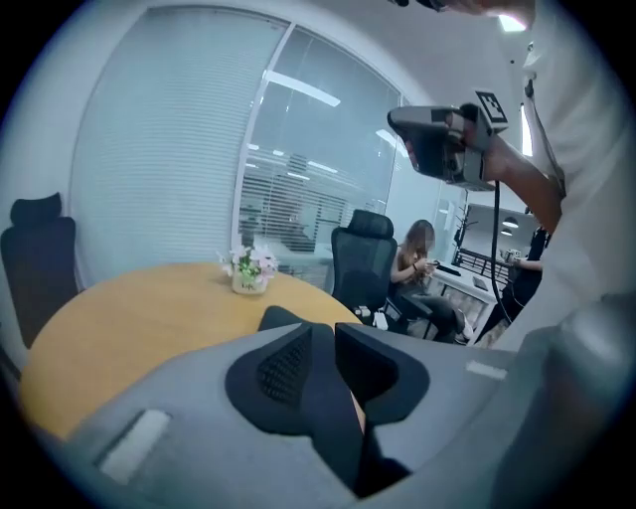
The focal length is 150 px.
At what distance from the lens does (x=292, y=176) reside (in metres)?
0.772

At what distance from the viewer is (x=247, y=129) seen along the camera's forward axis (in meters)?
0.568

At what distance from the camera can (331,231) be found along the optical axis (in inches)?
39.62

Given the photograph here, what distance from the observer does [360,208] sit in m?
1.056

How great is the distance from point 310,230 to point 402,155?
1085 mm

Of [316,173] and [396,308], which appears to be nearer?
[316,173]

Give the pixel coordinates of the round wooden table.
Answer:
(129, 327)

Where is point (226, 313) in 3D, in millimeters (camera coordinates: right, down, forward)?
(-279, 181, 388)

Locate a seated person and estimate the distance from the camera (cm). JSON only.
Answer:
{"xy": [417, 263], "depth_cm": 115.5}

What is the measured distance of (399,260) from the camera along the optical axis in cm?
128.3

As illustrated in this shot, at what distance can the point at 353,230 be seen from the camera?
1.003m

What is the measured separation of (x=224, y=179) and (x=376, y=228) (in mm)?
974

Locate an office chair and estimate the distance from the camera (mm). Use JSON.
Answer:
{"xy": [362, 254], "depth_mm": 1041}

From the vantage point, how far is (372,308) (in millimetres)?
1073

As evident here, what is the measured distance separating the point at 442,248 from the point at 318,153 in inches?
97.29

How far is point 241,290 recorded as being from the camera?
49.5 cm

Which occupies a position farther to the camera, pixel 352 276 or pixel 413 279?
pixel 413 279

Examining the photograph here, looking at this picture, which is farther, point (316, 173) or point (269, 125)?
point (316, 173)

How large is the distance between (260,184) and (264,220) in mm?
192

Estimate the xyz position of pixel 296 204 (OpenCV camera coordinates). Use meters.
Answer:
(-0.132, -0.282, 0.838)
